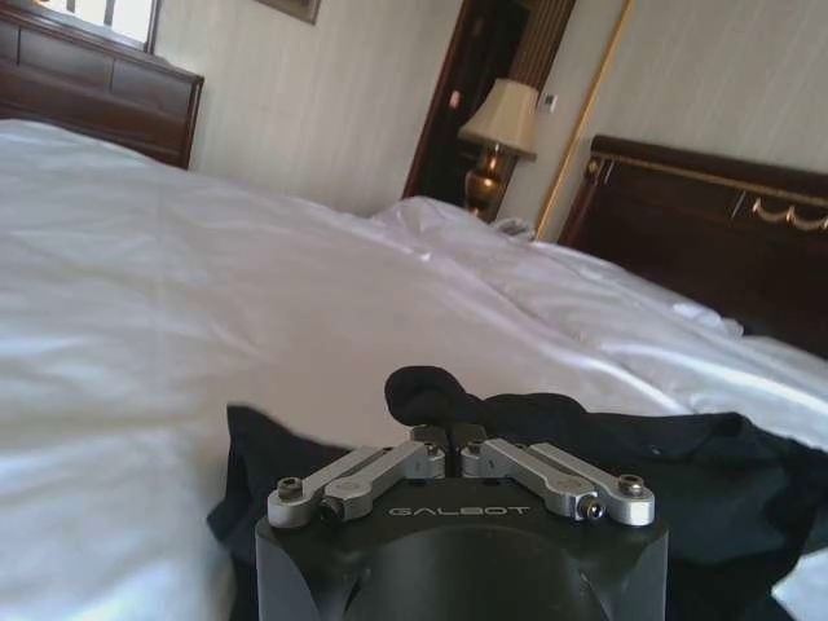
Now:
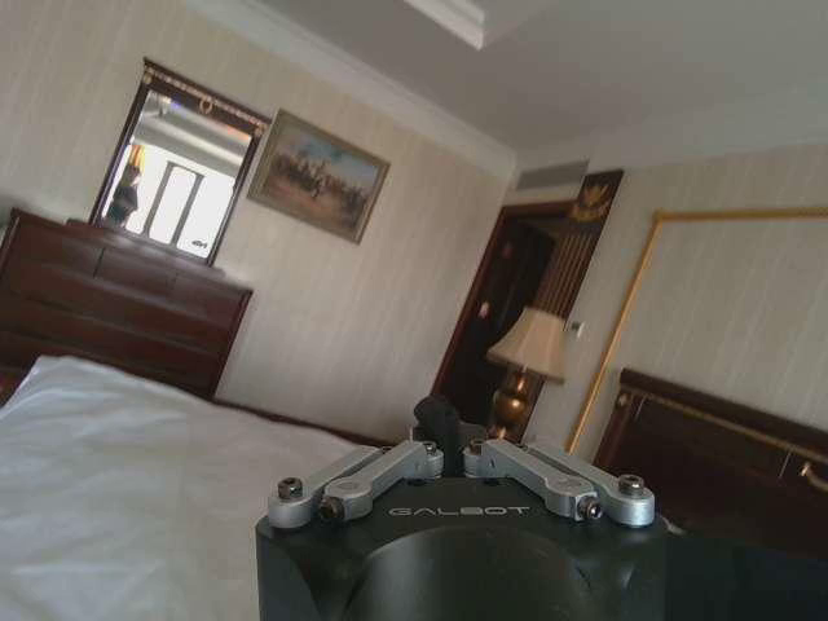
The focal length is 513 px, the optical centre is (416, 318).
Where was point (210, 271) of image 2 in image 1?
[151, 56]
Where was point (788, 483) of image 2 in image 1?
[739, 220]
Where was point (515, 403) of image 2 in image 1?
[488, 182]
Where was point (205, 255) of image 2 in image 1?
[142, 39]
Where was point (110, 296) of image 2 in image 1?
[44, 87]
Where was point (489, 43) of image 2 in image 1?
out of view
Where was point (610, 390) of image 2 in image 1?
[581, 159]
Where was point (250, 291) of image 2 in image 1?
[200, 79]
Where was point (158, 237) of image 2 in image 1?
[86, 17]
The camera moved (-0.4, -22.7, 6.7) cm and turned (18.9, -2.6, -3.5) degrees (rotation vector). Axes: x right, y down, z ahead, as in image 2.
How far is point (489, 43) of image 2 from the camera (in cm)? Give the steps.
Match in image 1: out of view, so can't triangulate
Estimated depth ≈ 261.6 cm
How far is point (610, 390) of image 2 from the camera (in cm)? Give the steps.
Match in image 1: (581, 159)
Lens distortion: small
Corrected for the turn = (581, 159) rotated by (-18.9, 2.6, 3.5) degrees = (604, 343)
Parallax in y = 343 - 390 = -47 px
Pixels from centre = 343 - 318 = 25 px
Depth = (focal length × move down - pixels from centre × move ahead) / parallax = (513 × (-22.7) - 25 × 6.7) / (-47) = (-11645.1 - 167.5) / (-47) = -11812.6 / (-47) = 251.3 cm
